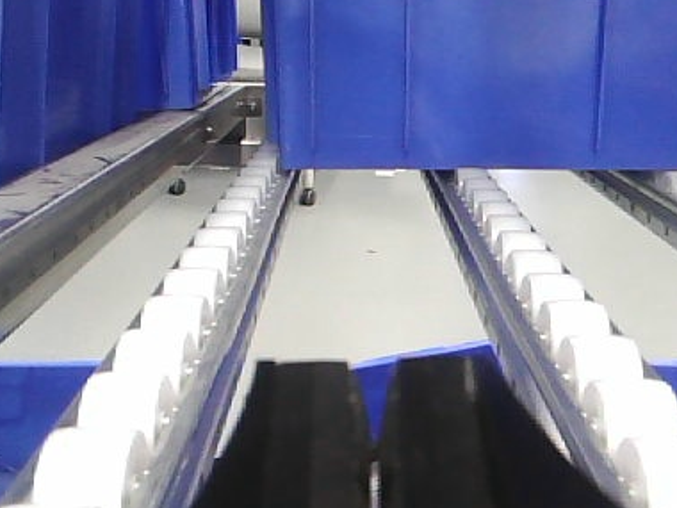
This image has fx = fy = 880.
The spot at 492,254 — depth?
0.467 m
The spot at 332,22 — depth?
0.590 m
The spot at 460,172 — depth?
0.625 m
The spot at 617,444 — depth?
0.270 m
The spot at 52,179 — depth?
0.436 m
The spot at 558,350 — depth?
0.333 m
